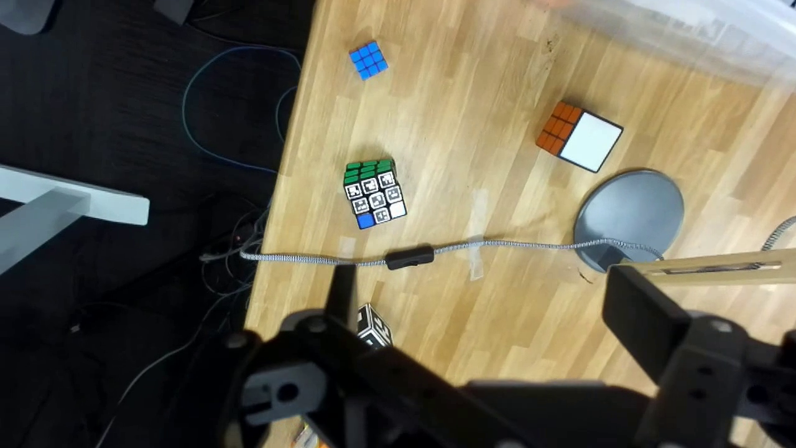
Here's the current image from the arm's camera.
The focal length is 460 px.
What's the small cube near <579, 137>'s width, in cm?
Approx. 5.4cm
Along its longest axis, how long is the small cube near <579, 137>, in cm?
Approx. 7.6cm
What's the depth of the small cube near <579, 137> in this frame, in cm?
Approx. 48.4cm
